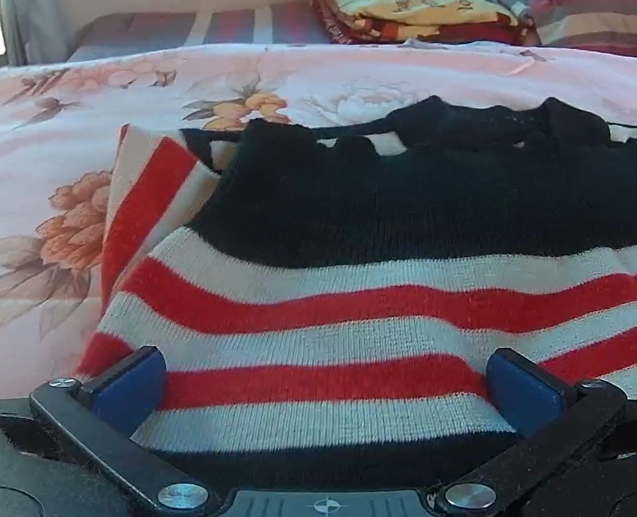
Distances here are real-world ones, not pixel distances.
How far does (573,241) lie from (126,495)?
7.70 inches

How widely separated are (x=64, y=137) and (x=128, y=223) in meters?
0.151

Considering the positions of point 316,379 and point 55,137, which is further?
point 55,137

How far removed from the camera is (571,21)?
1.035 metres

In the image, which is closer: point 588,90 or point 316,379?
point 316,379

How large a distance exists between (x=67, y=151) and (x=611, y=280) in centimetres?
31.0

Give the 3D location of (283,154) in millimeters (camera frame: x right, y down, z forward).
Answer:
(-17, -51, 235)

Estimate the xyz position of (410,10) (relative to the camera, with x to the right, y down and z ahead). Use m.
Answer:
(0.228, -0.623, 1.100)

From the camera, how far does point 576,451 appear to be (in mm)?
71

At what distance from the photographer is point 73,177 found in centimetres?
26.0

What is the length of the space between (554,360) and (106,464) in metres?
0.136

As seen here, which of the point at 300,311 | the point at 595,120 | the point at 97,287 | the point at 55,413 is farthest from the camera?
the point at 595,120

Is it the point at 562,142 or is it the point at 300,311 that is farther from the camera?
the point at 562,142

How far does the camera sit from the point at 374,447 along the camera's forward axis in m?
0.127

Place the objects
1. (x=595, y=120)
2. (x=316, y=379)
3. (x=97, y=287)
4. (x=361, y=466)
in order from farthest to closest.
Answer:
1. (x=595, y=120)
2. (x=97, y=287)
3. (x=316, y=379)
4. (x=361, y=466)

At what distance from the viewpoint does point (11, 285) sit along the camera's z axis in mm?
198

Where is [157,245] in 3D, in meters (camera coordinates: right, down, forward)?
(-0.061, -0.005, 0.178)

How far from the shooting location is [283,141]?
0.241 meters

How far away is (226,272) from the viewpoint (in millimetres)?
180

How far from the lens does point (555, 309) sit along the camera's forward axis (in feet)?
0.542

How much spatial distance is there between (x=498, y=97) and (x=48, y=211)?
0.309m

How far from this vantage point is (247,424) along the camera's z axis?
13.6 centimetres

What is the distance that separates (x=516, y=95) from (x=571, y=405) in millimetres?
298
